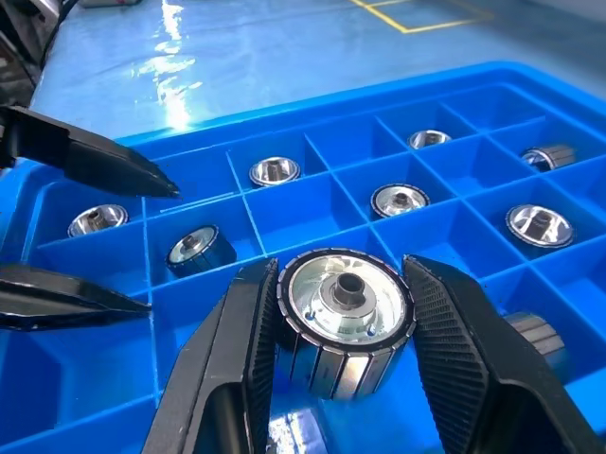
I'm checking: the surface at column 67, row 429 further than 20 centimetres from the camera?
no

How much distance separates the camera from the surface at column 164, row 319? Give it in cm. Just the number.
16.6

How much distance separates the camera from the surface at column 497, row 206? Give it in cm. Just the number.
20.4

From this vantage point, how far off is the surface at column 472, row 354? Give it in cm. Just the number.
6.4

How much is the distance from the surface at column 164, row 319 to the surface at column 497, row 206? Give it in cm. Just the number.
18.1

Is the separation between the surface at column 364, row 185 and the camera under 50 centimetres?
yes

